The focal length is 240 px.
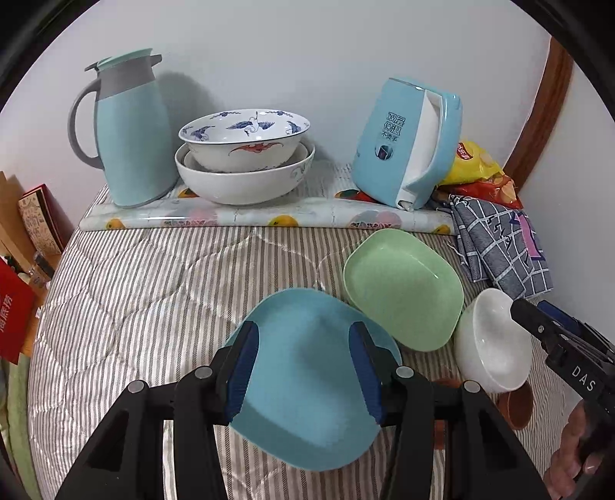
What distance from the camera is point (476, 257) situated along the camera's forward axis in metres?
0.28

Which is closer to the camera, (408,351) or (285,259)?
(408,351)

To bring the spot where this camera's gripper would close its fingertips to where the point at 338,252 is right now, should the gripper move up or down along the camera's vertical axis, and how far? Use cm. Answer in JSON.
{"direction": "up", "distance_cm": 5.3}

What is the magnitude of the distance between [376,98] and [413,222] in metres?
0.24

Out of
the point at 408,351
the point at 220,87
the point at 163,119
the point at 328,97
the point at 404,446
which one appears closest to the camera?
the point at 404,446

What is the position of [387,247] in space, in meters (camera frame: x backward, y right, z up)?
(-0.287, 0.107, 0.026)

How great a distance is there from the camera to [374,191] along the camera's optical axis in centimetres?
34.2

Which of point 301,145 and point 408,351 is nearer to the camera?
point 408,351

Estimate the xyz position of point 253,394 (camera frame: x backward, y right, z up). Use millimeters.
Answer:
(-174, -42, -106)

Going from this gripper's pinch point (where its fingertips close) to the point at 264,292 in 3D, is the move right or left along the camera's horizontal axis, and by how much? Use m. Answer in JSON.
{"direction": "left", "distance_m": 0.041}

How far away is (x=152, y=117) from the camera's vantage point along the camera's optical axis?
0.22 meters

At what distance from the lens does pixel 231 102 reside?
31.4cm

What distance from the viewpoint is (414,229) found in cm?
31.5

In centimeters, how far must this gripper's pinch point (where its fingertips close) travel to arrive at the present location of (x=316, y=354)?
8.1

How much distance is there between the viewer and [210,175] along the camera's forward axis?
0.22 m

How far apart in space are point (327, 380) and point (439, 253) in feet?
0.83

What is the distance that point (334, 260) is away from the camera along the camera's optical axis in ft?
0.92

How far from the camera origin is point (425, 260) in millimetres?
277

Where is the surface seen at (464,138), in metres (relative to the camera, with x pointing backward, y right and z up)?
(-0.387, 0.369, 0.295)

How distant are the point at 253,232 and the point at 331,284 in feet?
0.38

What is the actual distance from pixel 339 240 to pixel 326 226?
0.080ft

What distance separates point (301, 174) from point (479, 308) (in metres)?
0.26

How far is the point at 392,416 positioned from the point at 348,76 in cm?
44.1

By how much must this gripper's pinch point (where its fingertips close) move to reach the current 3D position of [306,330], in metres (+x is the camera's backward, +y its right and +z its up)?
(-0.076, 0.003, -0.022)

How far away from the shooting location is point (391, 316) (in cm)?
24.4

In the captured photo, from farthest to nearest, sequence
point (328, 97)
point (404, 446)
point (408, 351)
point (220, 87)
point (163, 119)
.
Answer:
point (328, 97) → point (220, 87) → point (163, 119) → point (408, 351) → point (404, 446)

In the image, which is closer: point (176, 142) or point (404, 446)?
point (404, 446)
